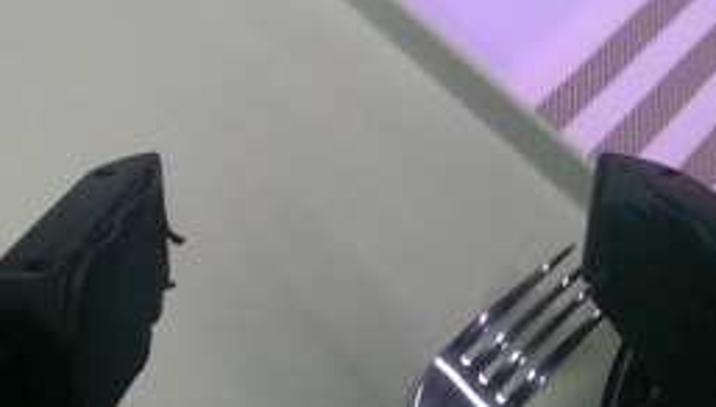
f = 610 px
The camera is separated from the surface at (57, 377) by 66 millimetres.
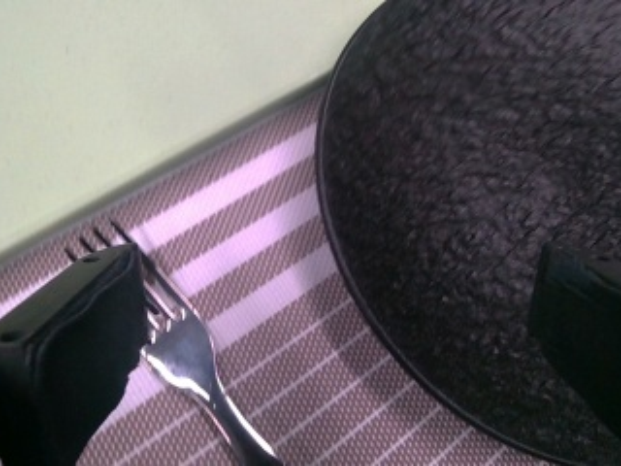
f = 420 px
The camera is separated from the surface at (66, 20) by 174 millimetres.
